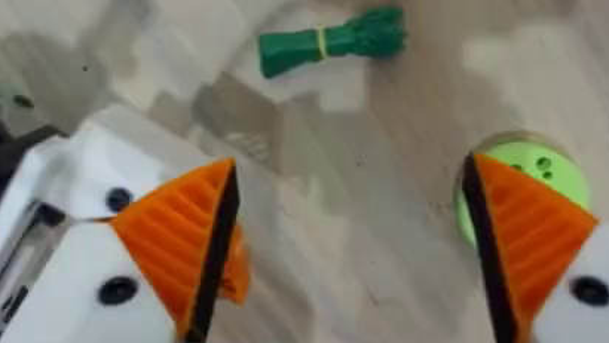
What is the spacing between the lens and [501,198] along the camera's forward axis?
13.7cm

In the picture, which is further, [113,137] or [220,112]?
[220,112]

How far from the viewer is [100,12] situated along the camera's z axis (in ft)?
1.248

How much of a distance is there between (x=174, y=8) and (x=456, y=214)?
0.247m

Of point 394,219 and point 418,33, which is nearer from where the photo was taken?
point 418,33

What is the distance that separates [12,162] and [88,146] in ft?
0.108

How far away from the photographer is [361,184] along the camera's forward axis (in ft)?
1.302

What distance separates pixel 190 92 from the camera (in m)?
0.391

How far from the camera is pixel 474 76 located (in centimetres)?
36.6

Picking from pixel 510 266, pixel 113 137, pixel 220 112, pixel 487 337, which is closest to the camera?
pixel 510 266

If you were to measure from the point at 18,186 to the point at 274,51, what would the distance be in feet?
0.613

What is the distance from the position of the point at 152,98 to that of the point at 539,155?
0.273m

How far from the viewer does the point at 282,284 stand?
0.427m

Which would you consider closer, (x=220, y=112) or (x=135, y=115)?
(x=135, y=115)

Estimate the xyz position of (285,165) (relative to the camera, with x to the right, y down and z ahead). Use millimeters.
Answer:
(-13, -4, 399)

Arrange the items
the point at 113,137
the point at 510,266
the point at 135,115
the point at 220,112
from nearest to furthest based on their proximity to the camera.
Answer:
the point at 510,266
the point at 113,137
the point at 135,115
the point at 220,112

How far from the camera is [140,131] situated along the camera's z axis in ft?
0.747

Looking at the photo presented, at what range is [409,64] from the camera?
36.9cm

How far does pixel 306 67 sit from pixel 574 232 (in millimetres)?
276

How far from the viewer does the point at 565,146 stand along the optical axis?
14.70 inches

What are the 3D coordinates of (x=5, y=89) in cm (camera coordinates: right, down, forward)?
(-21.6, -6.0, 40.5)

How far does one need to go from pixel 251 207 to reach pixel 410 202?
118mm

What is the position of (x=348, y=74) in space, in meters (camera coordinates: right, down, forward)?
(0.031, -0.067, 0.375)
